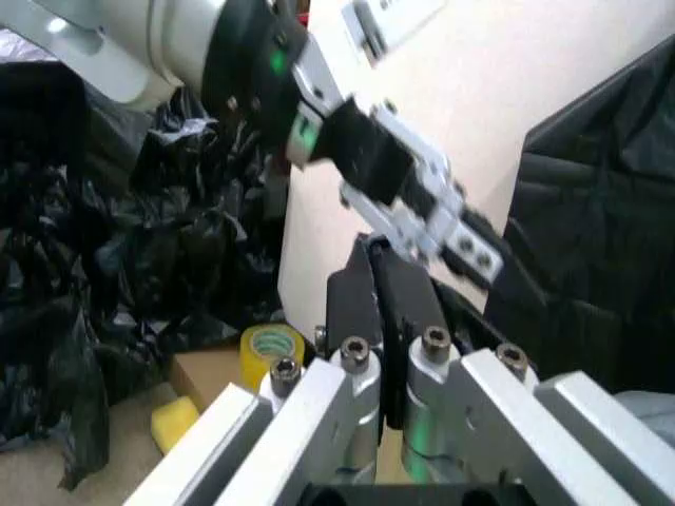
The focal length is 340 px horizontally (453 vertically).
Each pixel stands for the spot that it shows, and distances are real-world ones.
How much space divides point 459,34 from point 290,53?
43.0 cm

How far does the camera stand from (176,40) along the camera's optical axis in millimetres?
161

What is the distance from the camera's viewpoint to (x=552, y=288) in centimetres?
40.9

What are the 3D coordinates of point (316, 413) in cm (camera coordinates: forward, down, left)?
(6.8, 2.4, 0.3)

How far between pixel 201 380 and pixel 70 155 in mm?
364

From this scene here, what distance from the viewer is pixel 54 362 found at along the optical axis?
47.4 cm

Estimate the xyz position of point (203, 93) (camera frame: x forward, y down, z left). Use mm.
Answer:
(172, -60, 66)

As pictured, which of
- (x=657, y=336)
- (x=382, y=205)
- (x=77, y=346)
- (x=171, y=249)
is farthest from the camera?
(x=171, y=249)

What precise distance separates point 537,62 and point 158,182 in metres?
0.637

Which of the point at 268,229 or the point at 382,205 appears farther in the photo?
the point at 268,229

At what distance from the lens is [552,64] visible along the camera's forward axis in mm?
427

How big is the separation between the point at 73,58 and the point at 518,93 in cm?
48.0

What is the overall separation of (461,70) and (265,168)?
0.408 metres

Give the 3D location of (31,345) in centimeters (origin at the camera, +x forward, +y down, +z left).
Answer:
(50.9, 10.3, 45.3)

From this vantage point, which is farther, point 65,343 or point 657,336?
point 65,343

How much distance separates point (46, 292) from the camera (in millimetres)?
584

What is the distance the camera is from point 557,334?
0.418 metres

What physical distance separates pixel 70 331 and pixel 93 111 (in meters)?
0.274

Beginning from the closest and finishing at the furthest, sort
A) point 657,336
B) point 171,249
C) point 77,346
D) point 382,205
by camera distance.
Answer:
point 382,205 → point 657,336 → point 77,346 → point 171,249

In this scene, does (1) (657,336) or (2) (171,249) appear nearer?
(1) (657,336)

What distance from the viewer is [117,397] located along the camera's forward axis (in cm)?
50.9

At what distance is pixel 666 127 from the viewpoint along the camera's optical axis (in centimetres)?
34.8

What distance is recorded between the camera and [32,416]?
495 millimetres
